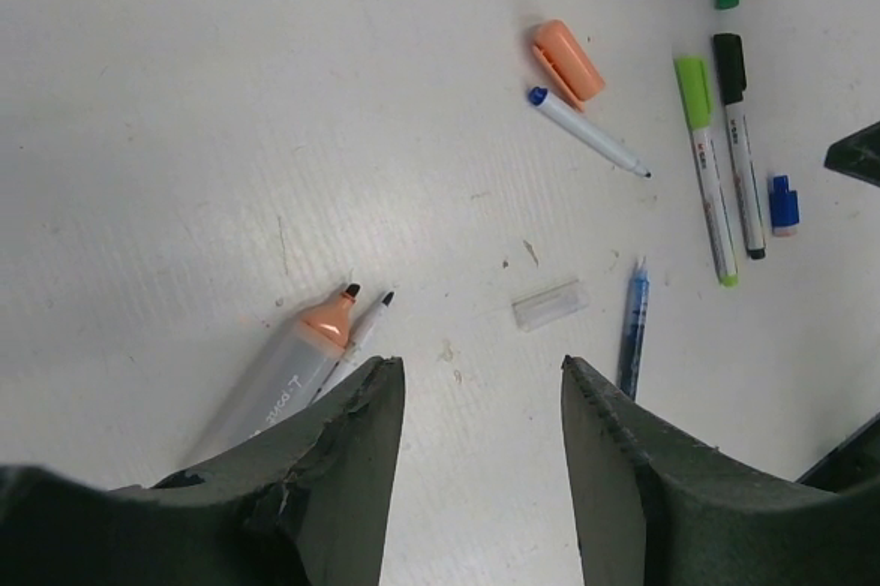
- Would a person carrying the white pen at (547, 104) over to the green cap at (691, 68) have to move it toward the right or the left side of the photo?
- Right.
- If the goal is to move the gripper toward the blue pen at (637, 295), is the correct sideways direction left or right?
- Right.
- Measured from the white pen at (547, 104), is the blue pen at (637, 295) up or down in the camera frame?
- Down.
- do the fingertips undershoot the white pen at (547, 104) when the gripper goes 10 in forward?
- No.
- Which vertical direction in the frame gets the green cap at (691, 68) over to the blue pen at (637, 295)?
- Down.
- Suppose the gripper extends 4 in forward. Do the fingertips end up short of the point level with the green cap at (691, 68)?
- Yes.
